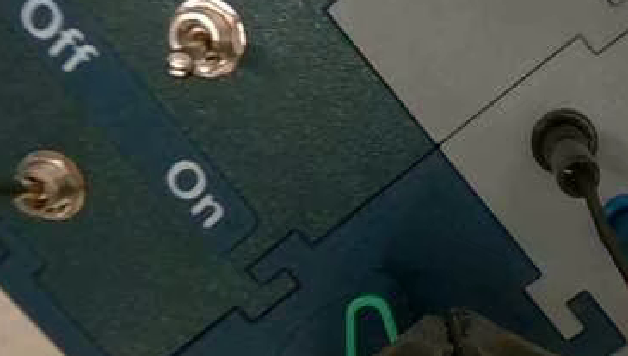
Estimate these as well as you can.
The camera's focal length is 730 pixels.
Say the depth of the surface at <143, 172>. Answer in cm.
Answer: Estimated at 17.3 cm.
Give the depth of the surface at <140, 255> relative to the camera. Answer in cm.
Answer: 17.9 cm from the camera.
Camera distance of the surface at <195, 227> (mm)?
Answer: Approximately 173 mm.
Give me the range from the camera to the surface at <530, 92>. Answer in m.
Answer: The camera is 0.147 m from the surface at <530, 92>.
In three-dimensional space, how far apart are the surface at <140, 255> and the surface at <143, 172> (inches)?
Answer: Straight line: 0.8 in.
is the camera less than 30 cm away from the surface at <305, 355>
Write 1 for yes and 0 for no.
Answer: 1
